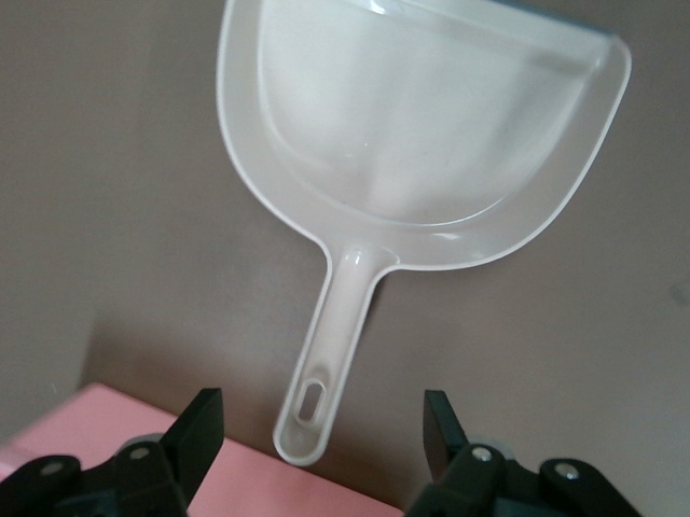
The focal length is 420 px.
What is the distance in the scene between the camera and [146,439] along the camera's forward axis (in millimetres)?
120

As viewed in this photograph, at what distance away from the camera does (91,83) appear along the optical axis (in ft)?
0.943

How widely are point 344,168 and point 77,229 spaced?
0.212 metres

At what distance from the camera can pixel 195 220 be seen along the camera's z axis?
1.012 ft

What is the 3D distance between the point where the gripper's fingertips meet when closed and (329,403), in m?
0.097

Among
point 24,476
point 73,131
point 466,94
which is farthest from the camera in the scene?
point 73,131

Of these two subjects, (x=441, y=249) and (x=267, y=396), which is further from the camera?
(x=267, y=396)

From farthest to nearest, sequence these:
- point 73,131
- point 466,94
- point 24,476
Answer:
point 73,131
point 466,94
point 24,476

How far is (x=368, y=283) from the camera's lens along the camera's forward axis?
0.259m

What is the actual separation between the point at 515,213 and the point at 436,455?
0.627ft

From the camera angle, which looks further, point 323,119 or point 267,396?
point 267,396

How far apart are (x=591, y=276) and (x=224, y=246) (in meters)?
0.268

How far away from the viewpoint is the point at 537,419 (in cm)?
33.1

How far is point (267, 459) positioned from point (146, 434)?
0.100 meters

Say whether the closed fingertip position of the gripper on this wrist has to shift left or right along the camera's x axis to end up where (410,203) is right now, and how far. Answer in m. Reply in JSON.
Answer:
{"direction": "right", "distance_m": 0.052}

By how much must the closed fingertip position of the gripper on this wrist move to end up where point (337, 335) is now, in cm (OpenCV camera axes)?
(0.4, -1.8, 9.3)

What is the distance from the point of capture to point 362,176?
282 mm

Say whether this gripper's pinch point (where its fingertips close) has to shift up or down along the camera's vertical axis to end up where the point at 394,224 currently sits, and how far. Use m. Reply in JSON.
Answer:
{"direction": "up", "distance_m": 0.089}

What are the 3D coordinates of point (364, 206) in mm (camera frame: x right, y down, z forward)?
(11, -39, 283)

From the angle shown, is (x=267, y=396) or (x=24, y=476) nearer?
(x=24, y=476)

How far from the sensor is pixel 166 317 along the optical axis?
332mm

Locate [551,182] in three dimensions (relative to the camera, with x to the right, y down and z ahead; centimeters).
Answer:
(13.4, -5.3, 27.5)

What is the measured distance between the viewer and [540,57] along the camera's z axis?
0.847 feet

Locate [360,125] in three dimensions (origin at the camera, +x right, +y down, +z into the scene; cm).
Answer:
(0.8, -9.1, 27.6)

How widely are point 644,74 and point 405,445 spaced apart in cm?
31.6

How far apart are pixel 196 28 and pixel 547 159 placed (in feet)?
0.808

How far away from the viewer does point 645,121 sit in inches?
10.55
